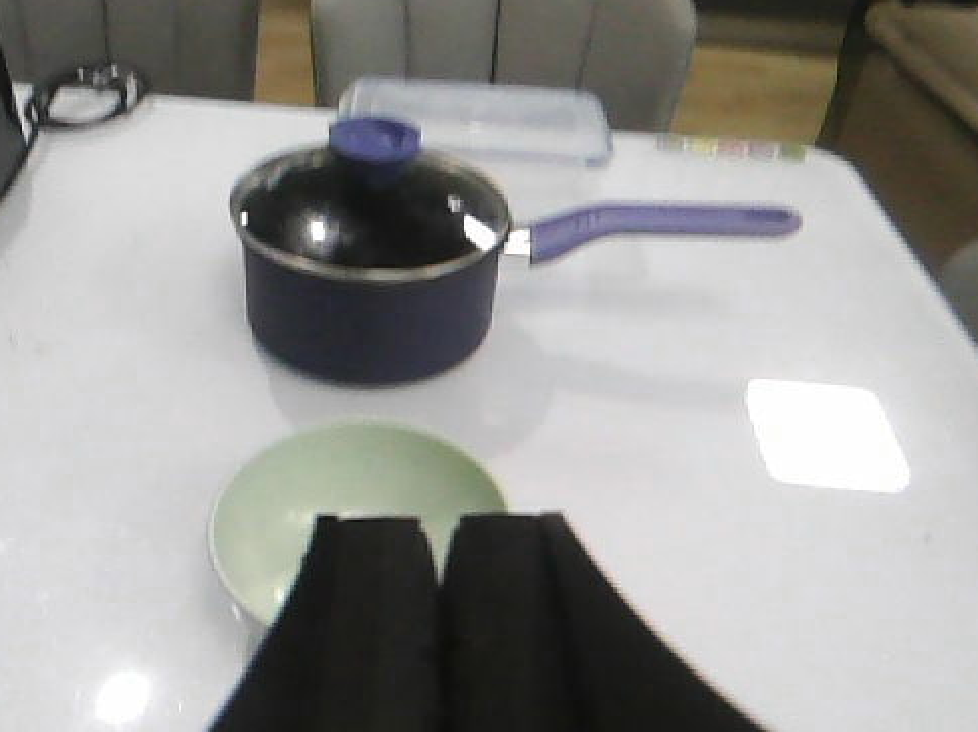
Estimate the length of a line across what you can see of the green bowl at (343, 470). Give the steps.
Real span ≈ 13.2 cm
Edge pixels: (212, 552), (478, 464)
Span in pixels = sqrt((478 - 212)^2 + (552 - 464)^2) = 280 px
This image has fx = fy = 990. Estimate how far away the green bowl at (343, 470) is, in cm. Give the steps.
Depth = focal length * real span / span in pixels = 990 * 13.2 / 280 = 46.7 cm
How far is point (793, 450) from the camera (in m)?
0.592
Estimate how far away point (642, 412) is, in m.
0.610
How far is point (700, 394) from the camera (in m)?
0.629
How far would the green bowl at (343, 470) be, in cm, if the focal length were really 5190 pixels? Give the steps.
Depth = focal length * real span / span in pixels = 5190 * 13.2 / 280 = 244.7 cm
